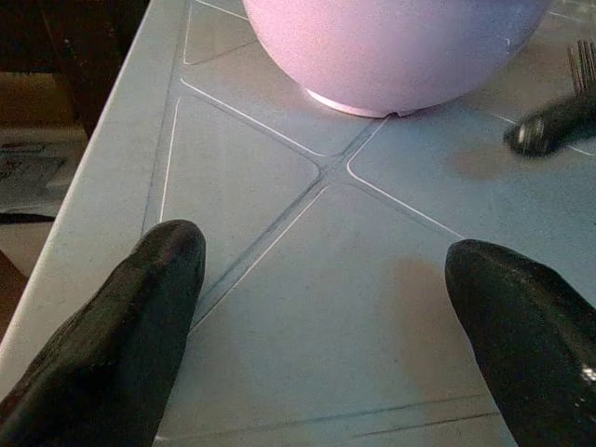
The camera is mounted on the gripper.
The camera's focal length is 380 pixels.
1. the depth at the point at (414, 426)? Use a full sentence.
Seen from the camera, the point at (414, 426) lies at a depth of 8.2 cm.
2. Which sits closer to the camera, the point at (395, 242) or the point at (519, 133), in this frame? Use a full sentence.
Comparing how far the point at (395, 242) and the point at (519, 133) are from the camera, the nearer is the point at (395, 242).
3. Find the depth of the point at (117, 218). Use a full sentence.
In this image, the depth of the point at (117, 218) is roughly 11.7 cm.
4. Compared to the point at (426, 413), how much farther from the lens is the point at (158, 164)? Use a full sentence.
How much farther the point at (158, 164) is than the point at (426, 413) from the camera: 5.4 cm.
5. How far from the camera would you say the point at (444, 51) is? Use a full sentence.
Relative to the camera, the point at (444, 51) sits at a depth of 13.3 cm.
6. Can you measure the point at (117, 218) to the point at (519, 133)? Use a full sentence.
The direct distance between the point at (117, 218) and the point at (519, 133) works out to 15.2 cm.
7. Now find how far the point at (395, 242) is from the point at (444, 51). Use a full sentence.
The straight-line distance between the point at (444, 51) and the point at (395, 242) is 7.1 cm.
